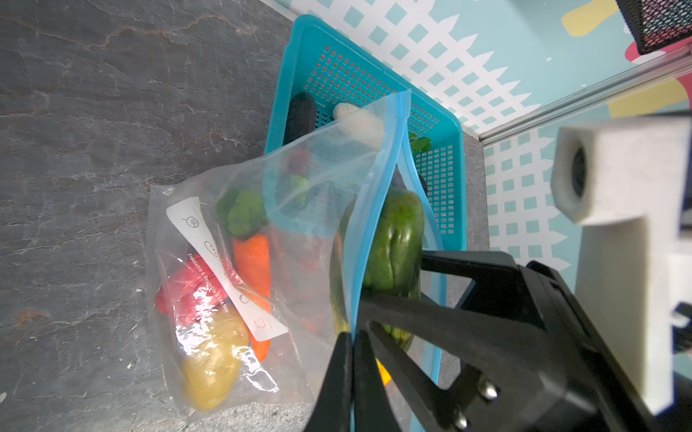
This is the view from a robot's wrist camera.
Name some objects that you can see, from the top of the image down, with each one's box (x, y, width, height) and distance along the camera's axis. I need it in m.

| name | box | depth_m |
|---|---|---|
| teal plastic basket | [265, 15, 201, 236] | 0.356 |
| red pepper | [155, 254, 86, 73] | 0.239 |
| yellow potato | [182, 306, 67, 105] | 0.241 |

